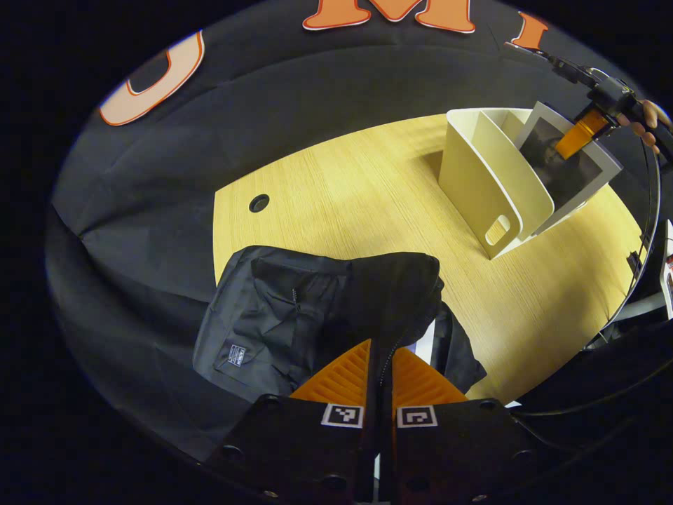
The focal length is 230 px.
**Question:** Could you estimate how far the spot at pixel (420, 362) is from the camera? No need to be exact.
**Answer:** 10 cm

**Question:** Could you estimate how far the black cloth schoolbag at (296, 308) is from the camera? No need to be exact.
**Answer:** 33 cm

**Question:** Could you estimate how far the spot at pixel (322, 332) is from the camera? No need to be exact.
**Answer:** 31 cm

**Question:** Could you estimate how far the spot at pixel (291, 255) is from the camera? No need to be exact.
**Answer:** 38 cm

